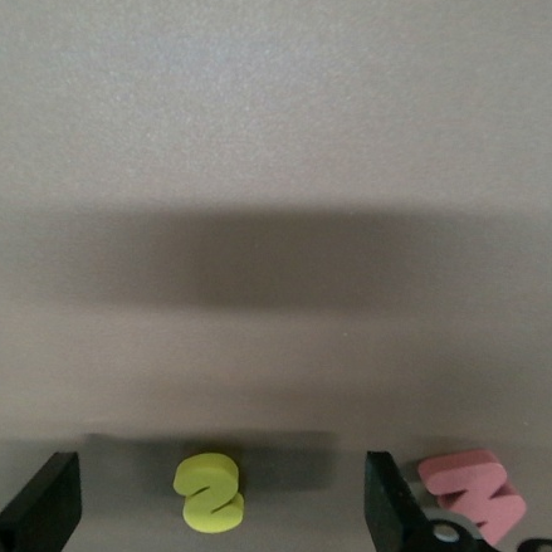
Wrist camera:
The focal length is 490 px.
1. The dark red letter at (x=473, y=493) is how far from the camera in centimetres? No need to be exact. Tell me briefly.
Estimated at 16 cm.
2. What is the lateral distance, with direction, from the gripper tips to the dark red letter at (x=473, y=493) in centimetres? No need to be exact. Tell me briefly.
Approximately 8 cm to the right.
